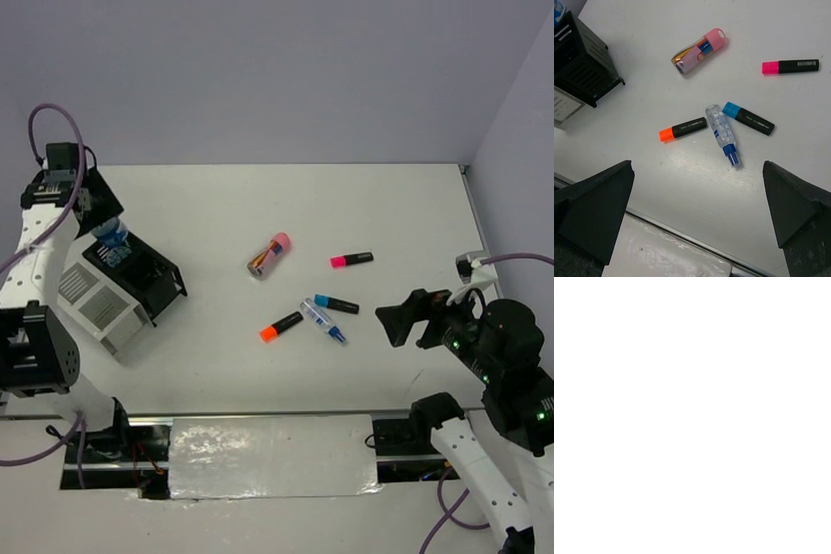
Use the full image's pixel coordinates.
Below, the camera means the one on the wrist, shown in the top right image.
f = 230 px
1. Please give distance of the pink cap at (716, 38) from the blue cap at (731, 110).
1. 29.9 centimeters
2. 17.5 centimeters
2
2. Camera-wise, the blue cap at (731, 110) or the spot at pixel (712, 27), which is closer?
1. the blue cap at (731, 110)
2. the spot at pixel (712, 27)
1
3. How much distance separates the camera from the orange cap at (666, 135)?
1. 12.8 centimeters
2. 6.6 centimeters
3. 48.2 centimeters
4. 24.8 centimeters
3
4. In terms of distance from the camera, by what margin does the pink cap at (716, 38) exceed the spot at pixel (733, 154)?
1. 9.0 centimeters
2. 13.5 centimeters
1
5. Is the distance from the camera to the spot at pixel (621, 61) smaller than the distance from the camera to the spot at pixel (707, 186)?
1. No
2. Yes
1
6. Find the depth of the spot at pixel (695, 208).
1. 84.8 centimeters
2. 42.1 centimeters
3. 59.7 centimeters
2
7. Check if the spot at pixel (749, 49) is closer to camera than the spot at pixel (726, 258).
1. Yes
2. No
2
